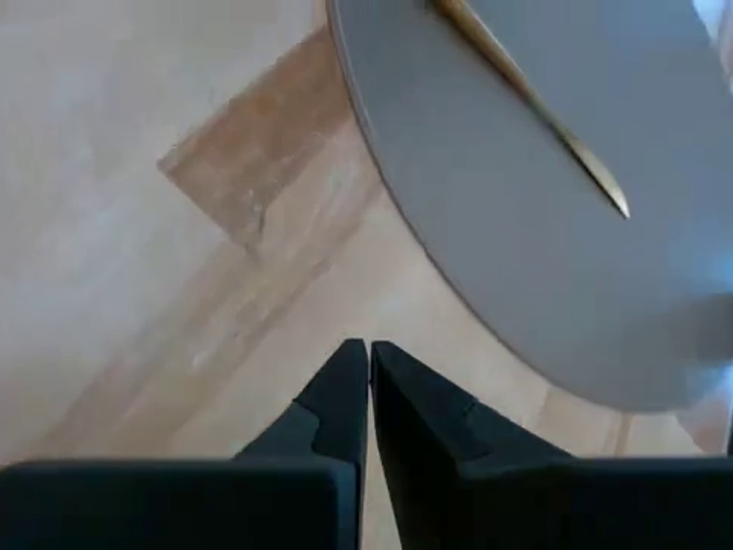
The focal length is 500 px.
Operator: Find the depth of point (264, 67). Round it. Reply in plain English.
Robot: Point (264, 67) has a depth from the camera of 7 in.
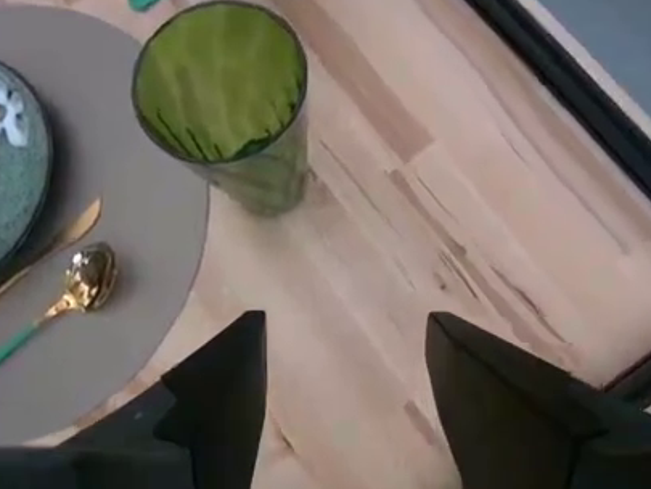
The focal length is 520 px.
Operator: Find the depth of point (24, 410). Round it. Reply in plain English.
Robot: Point (24, 410) has a depth from the camera of 15 in.
